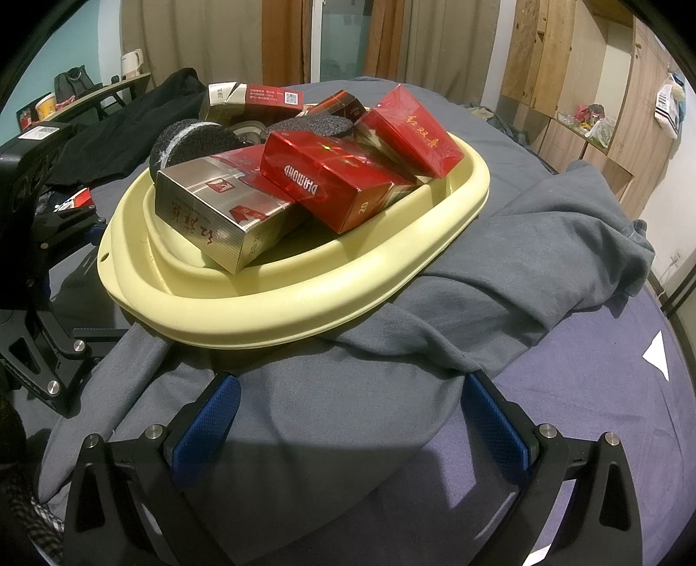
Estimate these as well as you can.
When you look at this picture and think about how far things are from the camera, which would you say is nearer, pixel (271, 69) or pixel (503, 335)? Pixel (503, 335)
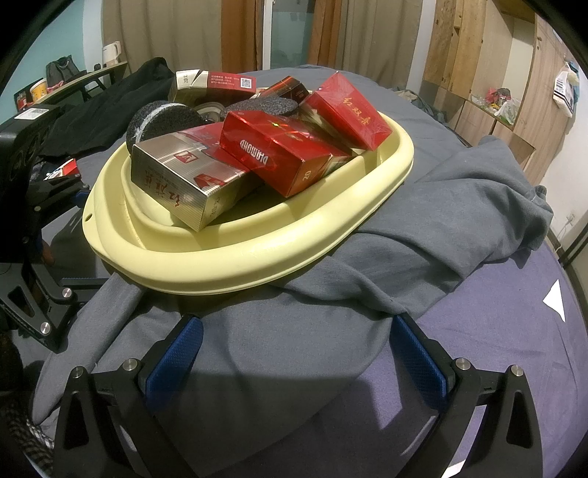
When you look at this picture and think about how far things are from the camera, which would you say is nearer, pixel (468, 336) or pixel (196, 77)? Pixel (468, 336)
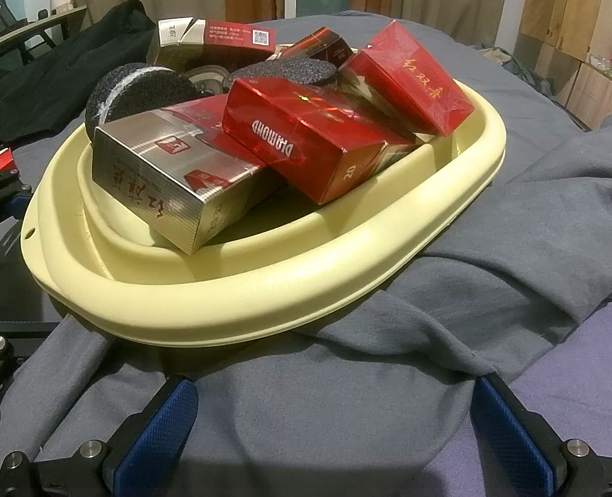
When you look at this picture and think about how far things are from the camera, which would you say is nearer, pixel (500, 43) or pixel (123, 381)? Pixel (123, 381)
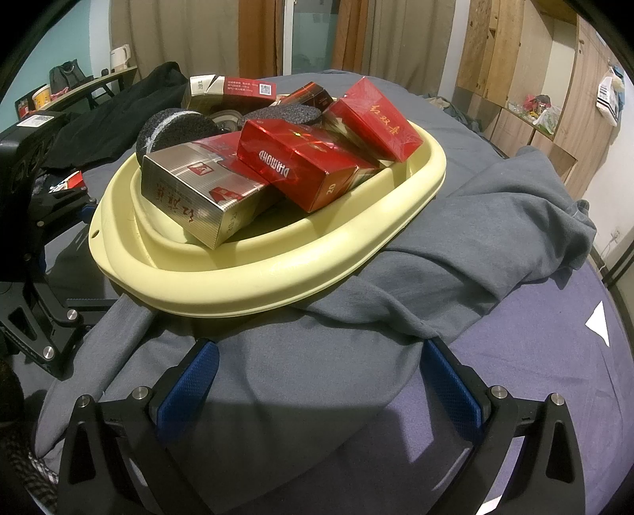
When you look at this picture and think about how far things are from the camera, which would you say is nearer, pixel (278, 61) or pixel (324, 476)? Pixel (324, 476)
